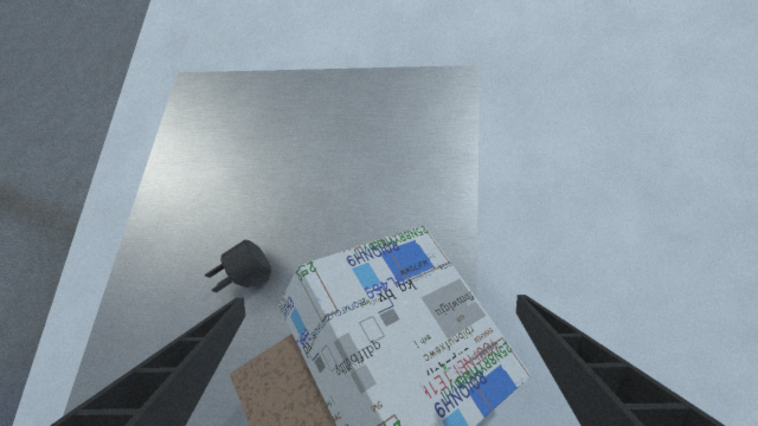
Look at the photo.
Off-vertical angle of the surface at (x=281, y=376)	90°
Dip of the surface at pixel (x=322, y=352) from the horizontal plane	52°
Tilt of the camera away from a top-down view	22°
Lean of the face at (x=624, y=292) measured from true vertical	90°
